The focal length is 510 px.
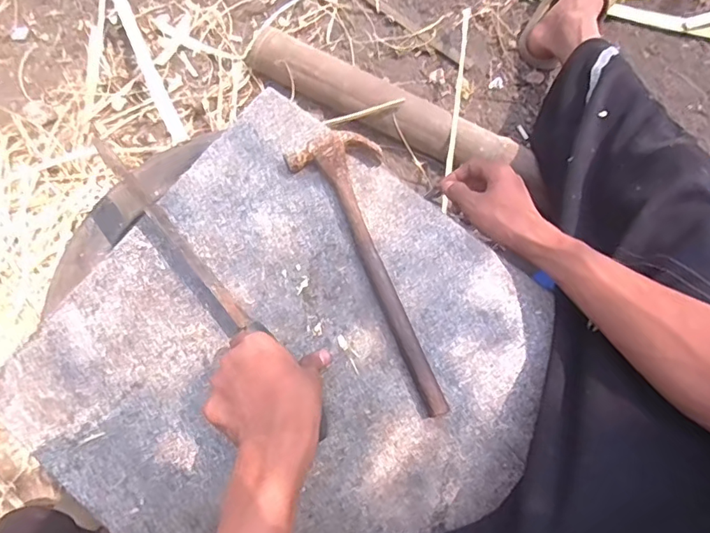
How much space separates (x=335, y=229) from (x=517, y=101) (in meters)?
0.512

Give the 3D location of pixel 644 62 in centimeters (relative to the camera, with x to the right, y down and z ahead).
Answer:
(51.3, -36.1, 90.0)

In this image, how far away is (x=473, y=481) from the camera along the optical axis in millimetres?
480

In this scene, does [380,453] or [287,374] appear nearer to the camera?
[287,374]

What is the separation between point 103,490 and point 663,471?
484 mm

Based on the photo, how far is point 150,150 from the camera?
862mm

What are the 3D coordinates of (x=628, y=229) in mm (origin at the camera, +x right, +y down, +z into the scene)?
(266, -36, 494)

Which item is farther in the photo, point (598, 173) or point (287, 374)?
point (598, 173)

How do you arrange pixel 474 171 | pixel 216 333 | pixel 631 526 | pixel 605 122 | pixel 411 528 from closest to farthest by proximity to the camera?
pixel 631 526 < pixel 411 528 < pixel 216 333 < pixel 474 171 < pixel 605 122

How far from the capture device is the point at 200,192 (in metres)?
0.554

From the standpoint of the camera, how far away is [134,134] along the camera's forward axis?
0.871 meters

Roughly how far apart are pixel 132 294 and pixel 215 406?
7.76 inches

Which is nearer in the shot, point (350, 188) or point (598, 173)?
point (350, 188)

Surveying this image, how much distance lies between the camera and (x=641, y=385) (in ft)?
1.351

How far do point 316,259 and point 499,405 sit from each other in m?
0.234

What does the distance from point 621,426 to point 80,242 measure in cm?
63.3

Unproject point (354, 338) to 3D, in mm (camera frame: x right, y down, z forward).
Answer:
(-1, 73, 514)

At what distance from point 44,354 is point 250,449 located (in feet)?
0.964

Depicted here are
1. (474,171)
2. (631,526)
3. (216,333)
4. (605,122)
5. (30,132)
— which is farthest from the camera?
(30,132)

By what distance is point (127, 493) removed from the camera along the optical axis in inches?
18.97

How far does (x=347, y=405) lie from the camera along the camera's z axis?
1.638 ft

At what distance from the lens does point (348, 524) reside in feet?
1.551

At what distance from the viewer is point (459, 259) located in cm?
53.0
